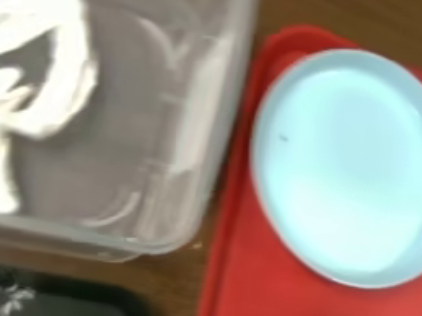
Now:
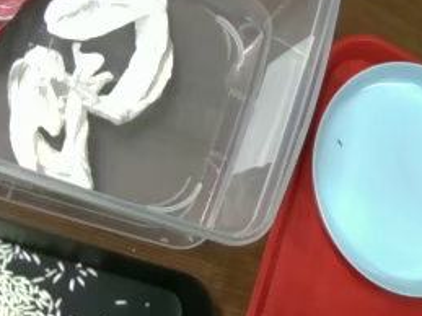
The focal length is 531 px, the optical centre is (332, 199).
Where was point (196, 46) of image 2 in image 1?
[122, 51]
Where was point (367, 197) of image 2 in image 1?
[316, 191]
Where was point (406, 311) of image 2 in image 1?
[366, 304]
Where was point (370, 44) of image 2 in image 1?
[307, 34]
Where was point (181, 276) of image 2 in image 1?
[122, 290]
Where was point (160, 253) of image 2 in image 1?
[99, 268]
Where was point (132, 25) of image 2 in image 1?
[46, 35]
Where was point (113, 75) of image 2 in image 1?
[31, 89]
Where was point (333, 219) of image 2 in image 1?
[281, 217]
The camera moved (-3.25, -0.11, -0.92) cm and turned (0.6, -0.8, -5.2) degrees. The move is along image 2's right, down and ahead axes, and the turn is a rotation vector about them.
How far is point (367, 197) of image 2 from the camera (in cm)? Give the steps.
Same point in image 1: (316, 191)
Lens distortion: small
Without the rotation = (316, 191) rotated by (-0.6, 0.8, 5.2) degrees = (324, 195)
Disparity in x = 324 - 367 = -43 px
Pixels from centre = 324 - 332 = -8 px
Depth = (focal length · move right - pixels from centre · move ahead) / disparity = (531 · (-3.25) - (-8) · (-0.92)) / (-43) = (-1725.75 - 7.36) / (-43) = -1733.11 / (-43) = 40.3 cm
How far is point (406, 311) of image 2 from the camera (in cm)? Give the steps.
Same point in image 1: (366, 304)
Lens distortion: small
Without the rotation = (366, 304) rotated by (-0.6, 0.8, 5.2) degrees = (364, 313)
Disparity in x = 364 - 406 = -42 px
Pixels from centre = 364 - 332 = 32 px
Depth = (focal length · move right - pixels from centre · move ahead) / disparity = (531 · (-3.25) - 32 · (-0.92)) / (-42) = (-1725.75 - (-29.44)) / (-42) = -1696.31 / (-42) = 40.4 cm
